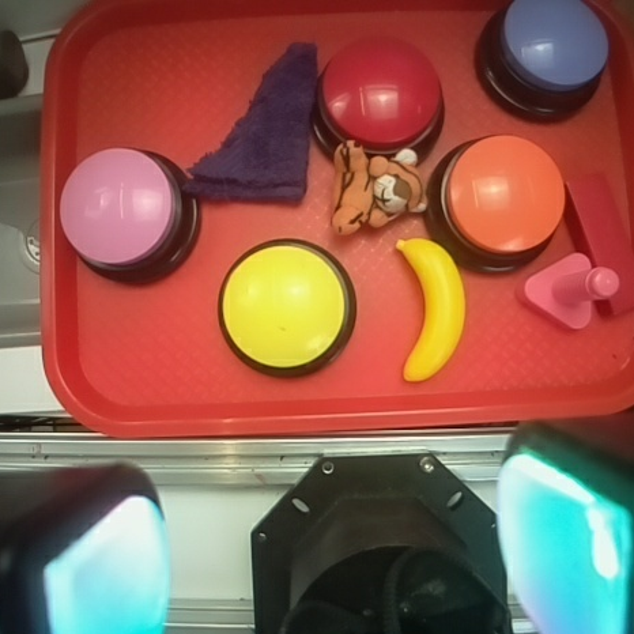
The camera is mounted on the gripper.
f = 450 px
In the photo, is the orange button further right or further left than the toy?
right
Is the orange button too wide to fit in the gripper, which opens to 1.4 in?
yes
